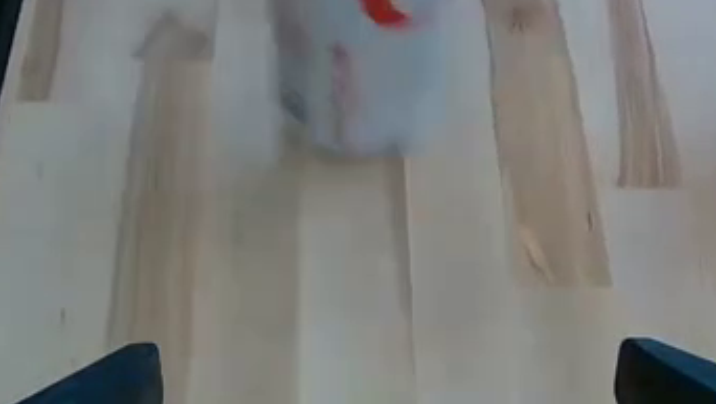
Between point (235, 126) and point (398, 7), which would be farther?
point (235, 126)

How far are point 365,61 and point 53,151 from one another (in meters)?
0.149

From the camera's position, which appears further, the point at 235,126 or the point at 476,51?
the point at 476,51

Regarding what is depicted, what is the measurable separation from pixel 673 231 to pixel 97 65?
0.912 ft

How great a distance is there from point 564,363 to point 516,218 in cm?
6.7

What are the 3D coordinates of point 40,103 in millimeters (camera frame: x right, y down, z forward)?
(-147, -45, 317)

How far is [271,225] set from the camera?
0.968 ft

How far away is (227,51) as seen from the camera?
33.9cm

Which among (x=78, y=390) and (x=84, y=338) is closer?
(x=78, y=390)

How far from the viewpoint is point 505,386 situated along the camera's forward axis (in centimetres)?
26.8

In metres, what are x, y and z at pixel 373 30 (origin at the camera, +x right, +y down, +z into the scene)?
(0.005, -0.060, 0.247)

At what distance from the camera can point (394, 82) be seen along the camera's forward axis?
10.80 inches

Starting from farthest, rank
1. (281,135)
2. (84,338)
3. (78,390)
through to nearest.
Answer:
(281,135) → (84,338) → (78,390)

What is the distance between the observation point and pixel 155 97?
0.324 meters

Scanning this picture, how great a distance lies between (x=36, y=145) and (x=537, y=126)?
0.231 m

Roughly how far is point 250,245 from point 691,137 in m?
0.216

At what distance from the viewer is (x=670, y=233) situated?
307 mm

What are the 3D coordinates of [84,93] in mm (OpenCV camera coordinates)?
(-128, -51, 321)

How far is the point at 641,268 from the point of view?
29.7 cm

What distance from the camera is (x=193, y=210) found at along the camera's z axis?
0.296 m

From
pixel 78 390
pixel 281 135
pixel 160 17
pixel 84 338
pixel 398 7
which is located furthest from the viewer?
pixel 160 17

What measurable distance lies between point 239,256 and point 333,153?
6.5 cm

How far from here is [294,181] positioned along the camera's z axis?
307 millimetres
